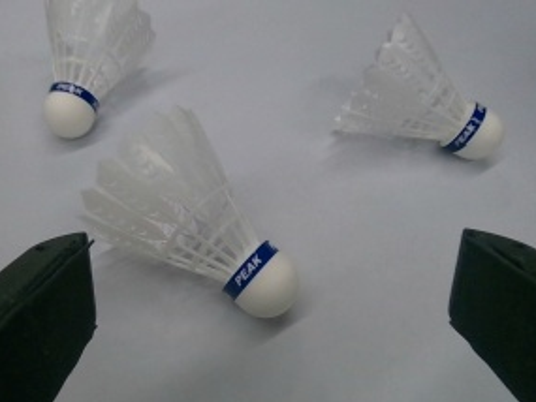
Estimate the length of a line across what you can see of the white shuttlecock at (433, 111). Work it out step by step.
Physical size ≈ 7.7 cm
Edges: (366, 68), (493, 149)
Size in pixels = √((493 − 366)² + (149 − 68)²) = 151 px
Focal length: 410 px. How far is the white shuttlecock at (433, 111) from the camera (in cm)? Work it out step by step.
Distance from the camera = focal length × physical size / size in pixels = 410 × 7.7 / 151 = 20.9 cm
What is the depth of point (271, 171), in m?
0.21
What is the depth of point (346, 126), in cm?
22.0
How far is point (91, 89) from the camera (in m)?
0.21
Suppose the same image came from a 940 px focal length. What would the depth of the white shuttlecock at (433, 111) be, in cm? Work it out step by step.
Distance from the camera = focal length × physical size / size in pixels = 940 × 7.7 / 151 = 47.9 cm
